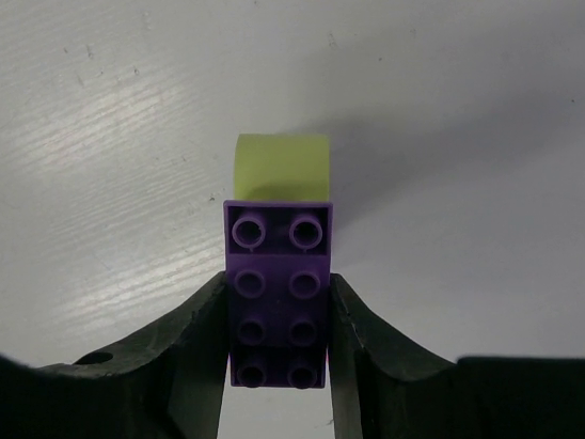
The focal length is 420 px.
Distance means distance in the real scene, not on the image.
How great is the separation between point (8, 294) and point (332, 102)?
206 mm

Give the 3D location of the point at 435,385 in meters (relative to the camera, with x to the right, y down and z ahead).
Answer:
(0.014, 0.016, 0.039)

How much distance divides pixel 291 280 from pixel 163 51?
13.3cm

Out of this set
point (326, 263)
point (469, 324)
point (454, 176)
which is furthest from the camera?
point (469, 324)

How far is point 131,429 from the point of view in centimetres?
5.8

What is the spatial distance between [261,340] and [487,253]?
15.0cm

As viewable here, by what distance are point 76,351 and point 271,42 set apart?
0.203m

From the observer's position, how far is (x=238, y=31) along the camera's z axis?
19.3 centimetres

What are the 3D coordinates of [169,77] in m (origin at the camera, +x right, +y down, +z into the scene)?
(-0.058, -0.067, 0.199)

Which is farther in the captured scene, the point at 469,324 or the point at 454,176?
the point at 469,324

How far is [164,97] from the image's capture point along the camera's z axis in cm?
20.1

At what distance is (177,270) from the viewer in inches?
8.93

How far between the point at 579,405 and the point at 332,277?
0.106m

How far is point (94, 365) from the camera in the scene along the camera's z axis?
0.068 metres

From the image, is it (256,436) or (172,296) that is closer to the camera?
(172,296)

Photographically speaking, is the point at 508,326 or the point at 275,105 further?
the point at 508,326

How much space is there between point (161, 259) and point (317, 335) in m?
0.123

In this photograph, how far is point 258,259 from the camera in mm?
127

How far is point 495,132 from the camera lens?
0.205m

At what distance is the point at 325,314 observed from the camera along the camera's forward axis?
13.0 centimetres

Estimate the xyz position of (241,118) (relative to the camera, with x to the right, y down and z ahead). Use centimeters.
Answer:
(-2.4, -4.9, 20.4)

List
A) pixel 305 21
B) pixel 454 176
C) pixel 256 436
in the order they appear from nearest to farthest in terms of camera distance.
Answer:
pixel 305 21 < pixel 454 176 < pixel 256 436

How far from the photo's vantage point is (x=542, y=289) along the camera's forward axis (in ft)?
0.753
